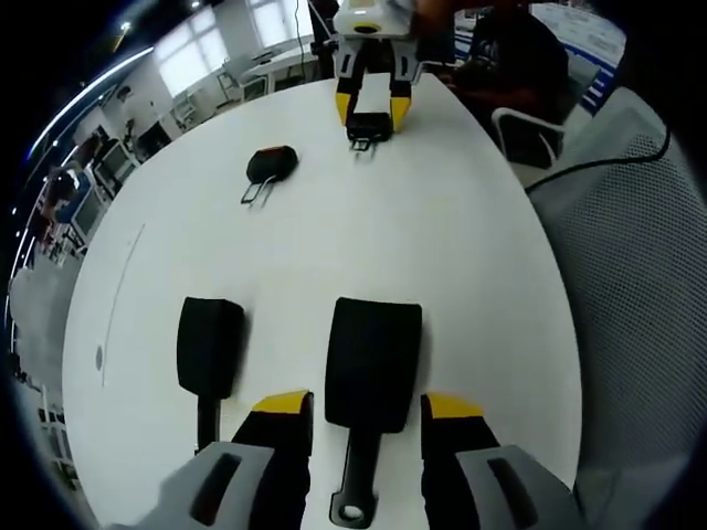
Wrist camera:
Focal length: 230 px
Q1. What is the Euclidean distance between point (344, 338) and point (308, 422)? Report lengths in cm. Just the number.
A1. 4.8

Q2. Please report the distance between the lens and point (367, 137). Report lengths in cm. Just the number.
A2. 23.5

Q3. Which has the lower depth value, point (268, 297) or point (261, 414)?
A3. point (261, 414)

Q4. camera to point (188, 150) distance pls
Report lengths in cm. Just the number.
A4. 32.6

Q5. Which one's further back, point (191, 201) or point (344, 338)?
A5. point (191, 201)

